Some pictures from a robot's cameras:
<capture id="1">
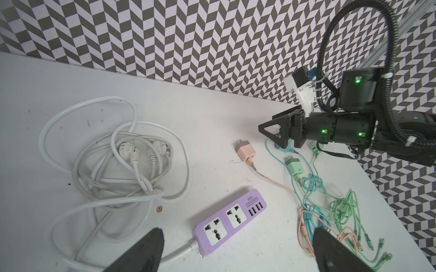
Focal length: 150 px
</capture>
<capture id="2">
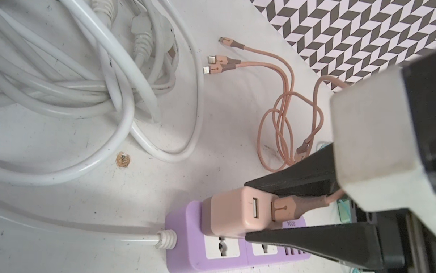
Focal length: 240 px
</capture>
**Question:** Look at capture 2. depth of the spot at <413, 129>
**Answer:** 6.1 centimeters

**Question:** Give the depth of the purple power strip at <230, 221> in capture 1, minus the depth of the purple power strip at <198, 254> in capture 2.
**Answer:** 14.0 centimeters

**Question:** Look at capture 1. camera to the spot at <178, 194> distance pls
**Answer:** 31.5 centimeters

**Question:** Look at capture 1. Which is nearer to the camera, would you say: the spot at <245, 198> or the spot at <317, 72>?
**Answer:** the spot at <317, 72>

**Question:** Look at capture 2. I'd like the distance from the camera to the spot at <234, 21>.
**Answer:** 42.5 centimeters

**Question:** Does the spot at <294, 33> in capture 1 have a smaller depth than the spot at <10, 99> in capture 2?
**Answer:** no

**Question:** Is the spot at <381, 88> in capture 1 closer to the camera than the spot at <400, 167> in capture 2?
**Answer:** no

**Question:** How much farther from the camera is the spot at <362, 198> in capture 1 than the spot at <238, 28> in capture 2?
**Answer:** 12.7 centimeters

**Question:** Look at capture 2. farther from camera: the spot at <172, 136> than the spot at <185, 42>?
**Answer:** no

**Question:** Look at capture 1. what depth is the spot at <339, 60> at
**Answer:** 65.0 centimeters

